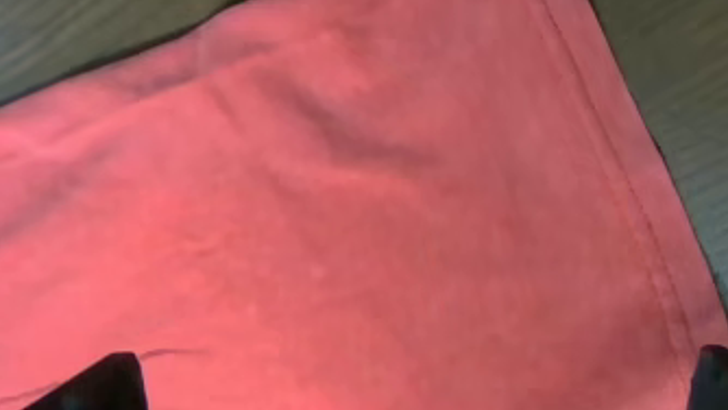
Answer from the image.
How far do you reckon point x=186, y=249 is from point x=264, y=315? Use inches.

1.6

How far do you reckon point x=384, y=387 is from point x=626, y=384? Use inches.

3.4

How far do you reckon point x=271, y=380 is from point x=633, y=86? Use inches.

7.0

How far does the camera sit from point x=264, y=315? Use inches.

11.2

Which one is less deep in the scene, point x=633, y=86 or point x=186, y=249?

point x=633, y=86

Give me the range from the camera to point x=271, y=380. Use inches.

11.4

What distance is point x=384, y=387 from the camera at? Use inches.

10.6

Guess how far point x=264, y=90 is from the lens. Use inches.

10.4

